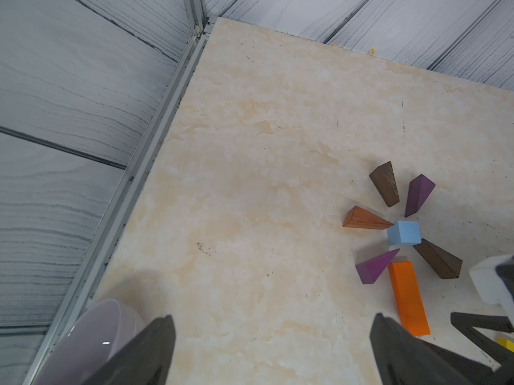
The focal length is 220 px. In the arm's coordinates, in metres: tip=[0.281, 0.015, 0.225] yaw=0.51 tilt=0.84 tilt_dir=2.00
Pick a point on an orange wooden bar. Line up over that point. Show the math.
Orange wooden bar: pixel (411, 311)
Where the gripper would land: (253, 302)
Offset right in the picture ≈ 0.210 m
Offset up in the picture ≈ -0.012 m
Picture right, in the arm's axes = (cos(yaw), sin(yaw)) = (cos(0.51), sin(0.51)) = (0.873, 0.488)
Picture up, in the arm's axes = (-sin(yaw), cos(yaw)) = (-0.488, 0.873)
Move = offset right × picture right + offset up × picture up = 0.210 × (0.873, 0.488) + (-0.012) × (-0.488, 0.873) = (0.189, 0.092) m
Target = tip + move = (0.281, 0.015) + (0.189, 0.092) = (0.470, 0.107) m
Length of the move = √(0.189² + 0.092²) = 0.210 m
Lined up before the move (within 0.02 m)? 0.210 ≥ 0.02, so no
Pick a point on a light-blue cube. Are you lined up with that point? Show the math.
Light-blue cube: pixel (403, 233)
Where the gripper would land: (253, 302)
Offset right in the picture ≈ 0.207 m
Offset up in the picture ≈ 0.083 m
Picture right, in the arm's axes = (cos(yaw), sin(yaw)) = (cos(0.51), sin(0.51)) = (0.873, 0.488)
Picture up, in the arm's axes = (-sin(yaw), cos(yaw)) = (-0.488, 0.873)
Move = offset right × picture right + offset up × picture up = 0.207 × (0.873, 0.488) + 0.083 × (-0.488, 0.873) = (0.140, 0.173) m
Target = tip + move = (0.281, 0.015) + (0.140, 0.173) = (0.421, 0.188) m
Length of the move = √(0.140² + 0.173²) = 0.223 m
Lined up (within 0.02 m)? 0.223 ≥ 0.02, so no
